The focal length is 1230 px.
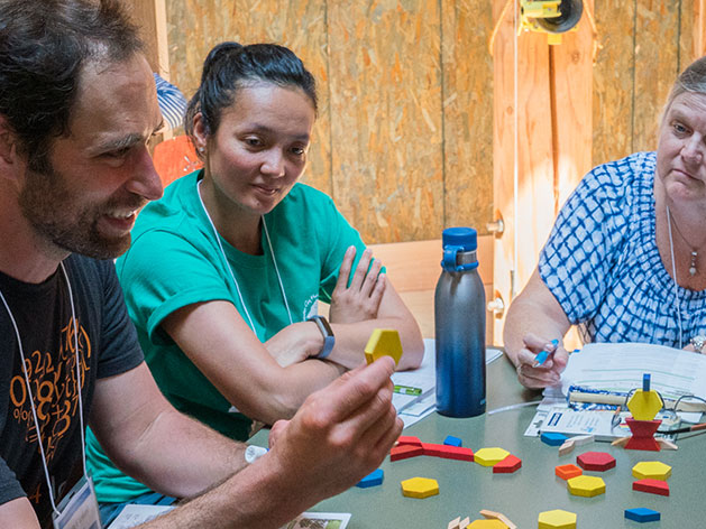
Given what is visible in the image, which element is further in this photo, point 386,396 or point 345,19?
point 345,19

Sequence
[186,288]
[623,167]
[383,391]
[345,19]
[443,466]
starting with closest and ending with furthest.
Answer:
1. [383,391]
2. [443,466]
3. [186,288]
4. [623,167]
5. [345,19]

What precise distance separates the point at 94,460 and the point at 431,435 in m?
0.61

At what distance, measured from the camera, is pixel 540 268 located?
2664 millimetres

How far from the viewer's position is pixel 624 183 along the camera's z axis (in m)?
2.70

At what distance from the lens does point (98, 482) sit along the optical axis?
2.06 meters

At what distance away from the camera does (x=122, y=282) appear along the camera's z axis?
2.22 metres

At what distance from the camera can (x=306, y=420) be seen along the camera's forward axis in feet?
4.52

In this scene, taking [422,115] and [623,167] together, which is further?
[422,115]

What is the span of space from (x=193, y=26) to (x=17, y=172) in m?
3.50

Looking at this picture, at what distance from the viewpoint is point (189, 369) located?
87.8 inches

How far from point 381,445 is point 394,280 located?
3.81m

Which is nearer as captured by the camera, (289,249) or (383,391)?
(383,391)

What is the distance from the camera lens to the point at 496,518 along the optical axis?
1.54m

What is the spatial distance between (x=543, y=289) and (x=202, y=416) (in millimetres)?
809

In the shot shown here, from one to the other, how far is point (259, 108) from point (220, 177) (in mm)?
149

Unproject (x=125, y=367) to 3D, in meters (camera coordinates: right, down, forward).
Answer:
(-0.35, 0.16, 1.87)

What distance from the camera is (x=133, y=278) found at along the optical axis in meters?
2.20

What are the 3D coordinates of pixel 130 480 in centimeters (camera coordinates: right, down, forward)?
(-37, 36, 203)

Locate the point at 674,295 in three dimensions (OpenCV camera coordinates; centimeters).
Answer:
(68, 7, 259)

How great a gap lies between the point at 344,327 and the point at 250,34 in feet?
9.69

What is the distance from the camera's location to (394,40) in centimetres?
505

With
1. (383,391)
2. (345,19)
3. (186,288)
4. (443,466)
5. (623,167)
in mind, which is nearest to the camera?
(383,391)
